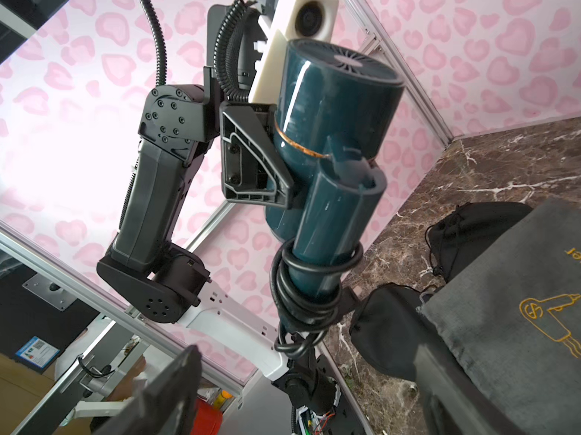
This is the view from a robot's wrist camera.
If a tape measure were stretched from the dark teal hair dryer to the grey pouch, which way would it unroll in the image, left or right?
right

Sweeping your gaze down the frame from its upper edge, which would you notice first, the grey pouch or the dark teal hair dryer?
the dark teal hair dryer

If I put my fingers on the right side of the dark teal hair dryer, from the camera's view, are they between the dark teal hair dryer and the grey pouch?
yes

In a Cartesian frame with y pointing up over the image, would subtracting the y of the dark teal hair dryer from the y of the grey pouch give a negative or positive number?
negative

